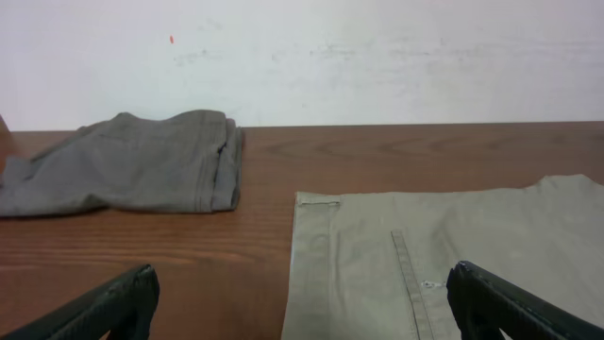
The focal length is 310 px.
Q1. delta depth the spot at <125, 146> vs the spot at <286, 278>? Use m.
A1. 0.135

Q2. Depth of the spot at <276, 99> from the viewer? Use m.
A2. 0.586

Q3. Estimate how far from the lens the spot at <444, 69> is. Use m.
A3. 0.565

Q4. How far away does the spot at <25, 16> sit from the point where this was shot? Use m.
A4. 0.499

